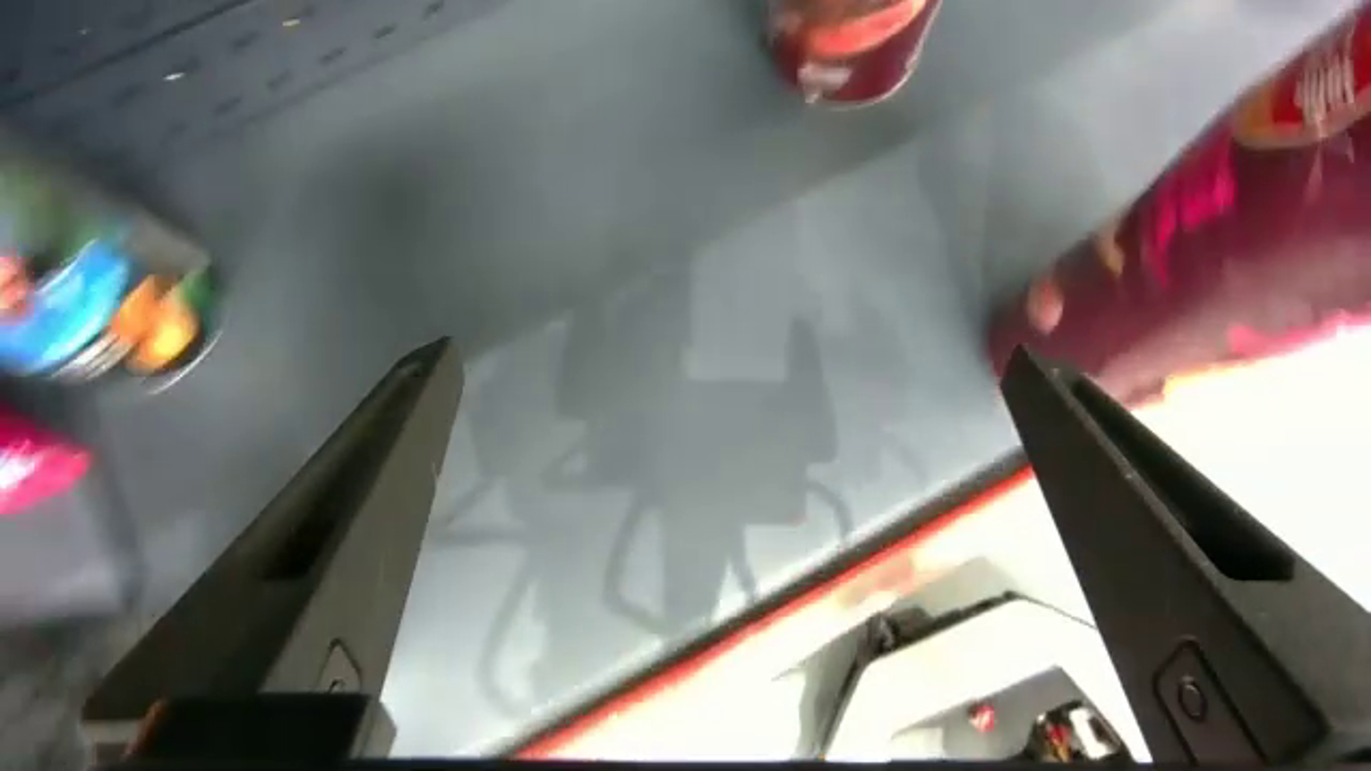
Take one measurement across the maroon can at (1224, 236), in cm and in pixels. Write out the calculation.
Physical span ≈ 5.4 cm
Endpoints: (1166, 170), (1314, 339)
Span in the image = √((1314 − 1166)² + (339 − 170)²) = 225 px
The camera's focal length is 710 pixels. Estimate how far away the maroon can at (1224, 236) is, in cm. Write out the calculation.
Distance = focal length × physical span ÷ span in the image = 710 × 5.4 ÷ 225 = 17.0 cm
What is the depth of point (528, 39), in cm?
32.9
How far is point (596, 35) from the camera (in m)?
0.328
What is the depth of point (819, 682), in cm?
109.1
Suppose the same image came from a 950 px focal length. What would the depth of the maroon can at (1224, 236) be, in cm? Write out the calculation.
Distance = focal length × physical span ÷ span in the image = 950 × 5.4 ÷ 225 = 22.8 cm
